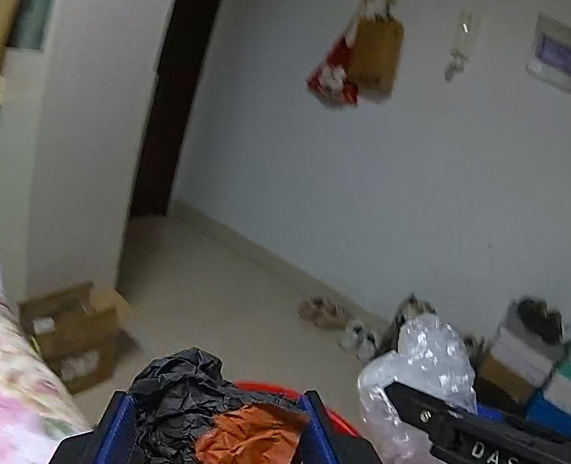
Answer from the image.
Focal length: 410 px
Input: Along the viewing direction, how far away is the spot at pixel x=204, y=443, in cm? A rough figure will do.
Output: About 10 centimetres from the camera.
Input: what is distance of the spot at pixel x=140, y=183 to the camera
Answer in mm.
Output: It's roughly 2275 millimetres from the lens.
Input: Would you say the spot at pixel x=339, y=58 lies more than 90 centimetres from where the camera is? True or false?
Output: True
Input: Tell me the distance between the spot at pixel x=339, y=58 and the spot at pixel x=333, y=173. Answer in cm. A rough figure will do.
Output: About 56 centimetres apart.
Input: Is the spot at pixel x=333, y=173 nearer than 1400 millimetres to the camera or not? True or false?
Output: False
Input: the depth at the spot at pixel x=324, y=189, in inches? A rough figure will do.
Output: The camera is 80 inches from the spot at pixel x=324, y=189.
